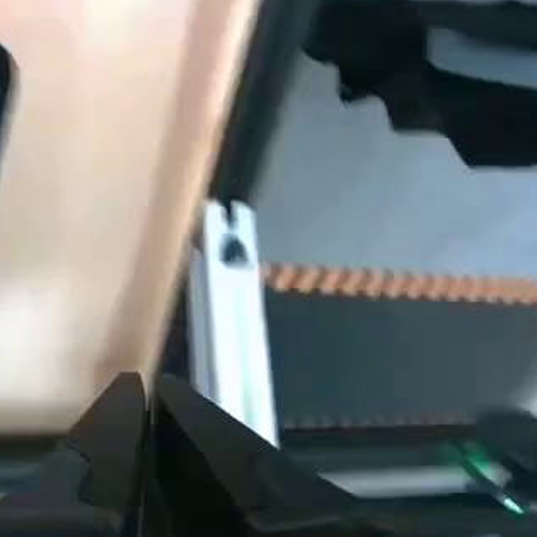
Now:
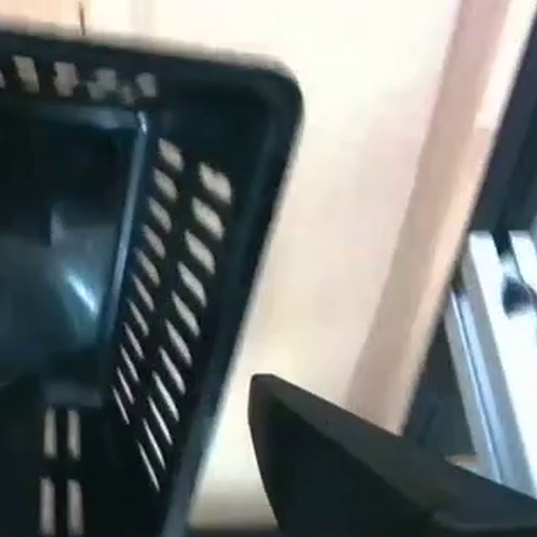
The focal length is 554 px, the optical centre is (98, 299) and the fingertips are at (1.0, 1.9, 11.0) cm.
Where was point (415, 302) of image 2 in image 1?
[162, 248]
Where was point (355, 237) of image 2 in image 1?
[118, 191]
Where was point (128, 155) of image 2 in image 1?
out of view
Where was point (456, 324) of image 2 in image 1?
[193, 270]
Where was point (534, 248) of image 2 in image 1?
[252, 216]
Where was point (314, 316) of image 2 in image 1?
[88, 252]
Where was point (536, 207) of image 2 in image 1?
[254, 185]
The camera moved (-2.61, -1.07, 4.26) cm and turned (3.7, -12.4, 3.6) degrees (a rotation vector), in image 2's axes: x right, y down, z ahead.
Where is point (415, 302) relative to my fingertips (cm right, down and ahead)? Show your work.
Match in image 1: (162, 248)
Lens distortion: small
Corrected for the turn = (162, 248) rotated by (-3.7, 12.4, -3.6) degrees = (286, 274)
Parallax in x = 286 - 415 = -129 px
Pixels from centre = 286 - 98 = 188 px
Depth = (focal length * move right - pixels from centre * move ahead) / parallax = (554 * (-2.61) - 188 * 4.26) / (-129) = (-1445.94 - 800.88) / (-129) = -2246.82 / (-129) = 17.4 cm
Right of the camera = (x - centre x) * depth / focal length = (415 - 98) * 17.4 / 554 = 10.0 cm
Down from the camera = (y - centre y) * depth / focal length = (302 - 299) * 17.4 / 554 = 0.1 cm
From the fingertips = (right, down, depth) - fingertips = (10.0, 0.1, 17.4) - (1.0, 1.9, 11.0) = (9.0, -1.8, 6.4) cm
Between the fingers? no
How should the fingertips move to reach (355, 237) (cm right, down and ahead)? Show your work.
Match in image 1: (118, 191)
Lens distortion: small
Corrected for the turn = (118, 191) rotated by (-3.7, 12.4, -3.6) degrees = (234, 220)
Parallax in x = 234 - 355 = -121 px
Pixels from centre = 234 - 98 = 136 px
Depth = (focal length * move right - pixels from centre * move ahead) / parallax = (554 * (-2.61) - 136 * 4.26) / (-121) = (-1445.94 - 579.36) / (-121) = -2025.3 / (-121) = 16.7 cm
Right of the camera = (x - centre x) * depth / focal length = (355 - 98) * 16.7 / 554 = 7.7 cm
Down from the camera = (y - centre y) * depth / focal length = (237 - 299) * 16.7 / 554 = -1.9 cm
From the fingertips = (right, down, depth) - fingertips = (7.7, -1.9, 16.7) - (1.0, 1.9, 11.0) = (6.7, -3.8, 5.7) cm
Between the fingers? no
